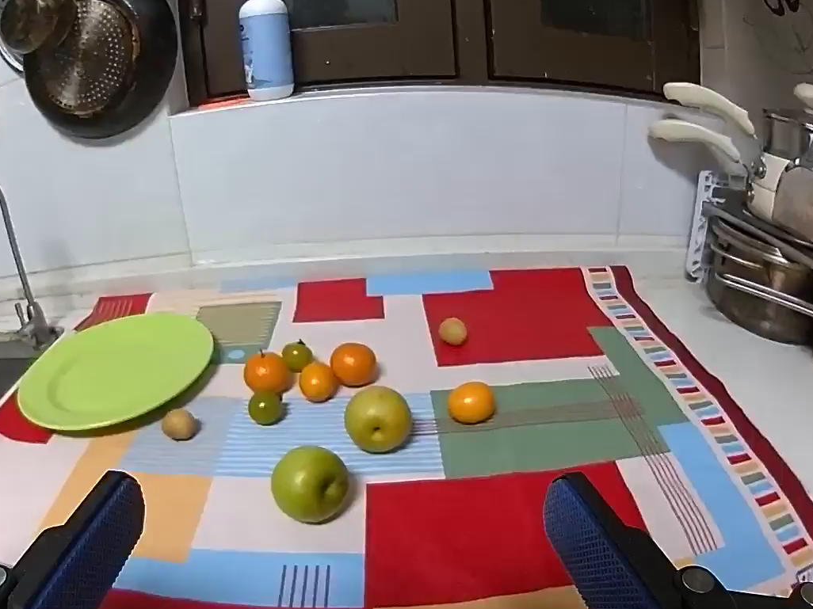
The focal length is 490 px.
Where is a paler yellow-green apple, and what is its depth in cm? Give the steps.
Location: (377, 418)
Opposite edges: (344, 419), (412, 419)
Size in the image = 412 - 344 = 68 px
Physical size: about 5.0 cm
Depth = focal length * physical size / size in the image = 490 * 5.0 / 68 = 36.0 cm
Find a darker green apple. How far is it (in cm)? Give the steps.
Location: (310, 483)
Opposite edges: (270, 485), (351, 485)
Size in the image = 351 - 270 = 81 px
Physical size: about 5.1 cm
Depth = focal length * physical size / size in the image = 490 * 5.1 / 81 = 30.9 cm
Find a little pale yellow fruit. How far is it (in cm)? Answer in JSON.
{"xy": [452, 331], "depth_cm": 48.8}
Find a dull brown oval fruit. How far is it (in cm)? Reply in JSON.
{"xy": [179, 424], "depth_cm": 38.1}
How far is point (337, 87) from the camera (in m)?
0.595
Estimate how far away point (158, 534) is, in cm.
29.9
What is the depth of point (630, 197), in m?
0.580
